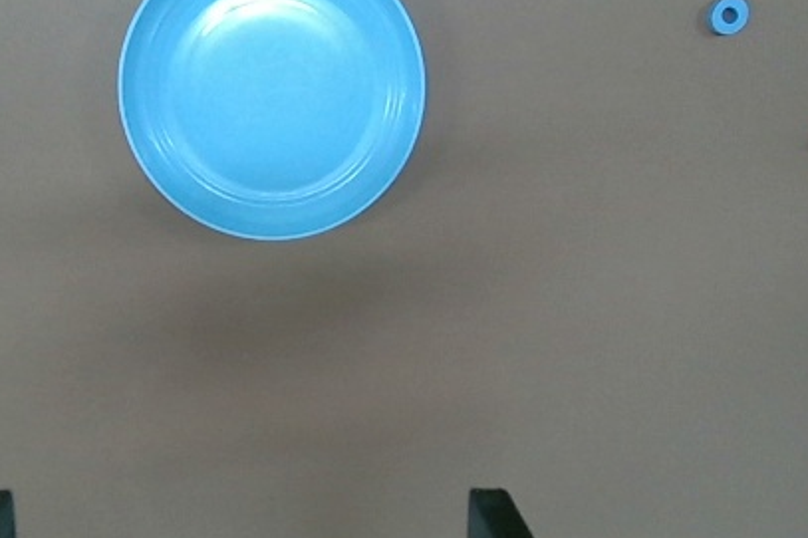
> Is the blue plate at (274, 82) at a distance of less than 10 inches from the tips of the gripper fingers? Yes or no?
no
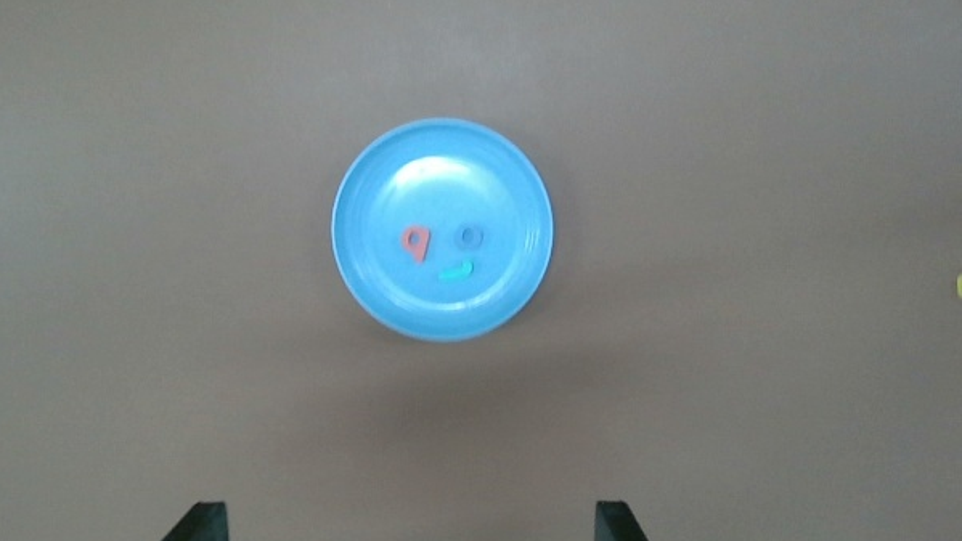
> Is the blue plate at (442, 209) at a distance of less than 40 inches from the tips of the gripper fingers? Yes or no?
yes
